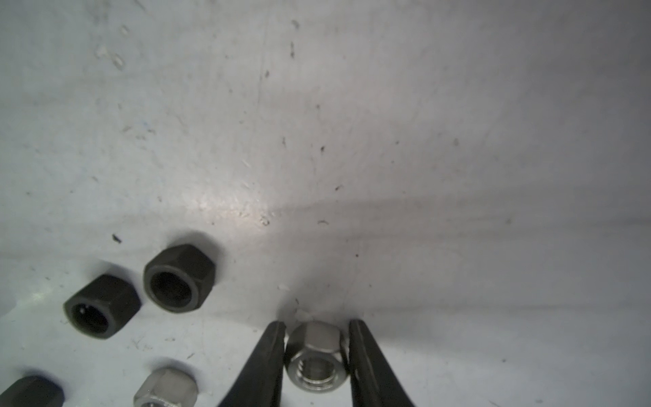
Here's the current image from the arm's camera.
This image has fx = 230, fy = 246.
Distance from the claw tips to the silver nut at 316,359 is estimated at 0.3 inches.
